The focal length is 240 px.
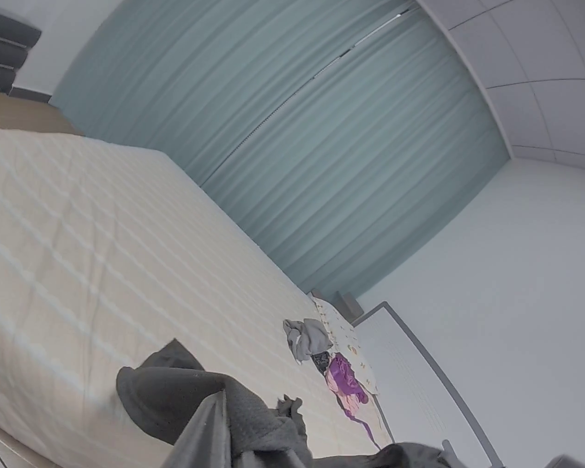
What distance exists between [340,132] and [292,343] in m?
1.583

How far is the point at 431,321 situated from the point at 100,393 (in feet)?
6.043

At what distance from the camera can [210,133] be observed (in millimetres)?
1683

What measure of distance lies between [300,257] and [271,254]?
0.833ft

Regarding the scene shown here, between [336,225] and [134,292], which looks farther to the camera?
[336,225]

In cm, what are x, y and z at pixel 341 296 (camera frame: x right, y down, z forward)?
(46.8, 56.6, 221.0)

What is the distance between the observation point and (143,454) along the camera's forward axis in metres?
0.198

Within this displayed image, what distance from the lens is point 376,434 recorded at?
926 millimetres

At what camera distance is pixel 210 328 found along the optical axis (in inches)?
20.07

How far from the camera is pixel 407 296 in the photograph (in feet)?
6.107

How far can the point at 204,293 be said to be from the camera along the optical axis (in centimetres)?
59.6

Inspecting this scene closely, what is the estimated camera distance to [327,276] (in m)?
2.143

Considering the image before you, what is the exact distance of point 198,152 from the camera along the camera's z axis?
5.584 feet

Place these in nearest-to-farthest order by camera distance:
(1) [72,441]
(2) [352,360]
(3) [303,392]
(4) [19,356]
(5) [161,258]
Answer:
(4) [19,356], (1) [72,441], (5) [161,258], (3) [303,392], (2) [352,360]

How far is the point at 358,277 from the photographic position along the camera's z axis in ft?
7.204

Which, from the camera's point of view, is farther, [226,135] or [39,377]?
[226,135]

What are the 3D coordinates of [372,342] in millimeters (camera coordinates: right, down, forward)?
(627, 771, 1670)

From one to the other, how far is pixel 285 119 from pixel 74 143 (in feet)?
4.755

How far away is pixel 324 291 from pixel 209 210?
134.8 cm

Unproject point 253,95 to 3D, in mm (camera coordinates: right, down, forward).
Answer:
(-242, -1027, 1662)

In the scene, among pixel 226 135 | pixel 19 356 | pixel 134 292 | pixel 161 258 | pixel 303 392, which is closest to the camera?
pixel 19 356

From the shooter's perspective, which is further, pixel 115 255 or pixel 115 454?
pixel 115 255

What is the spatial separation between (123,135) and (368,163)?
1.948 m
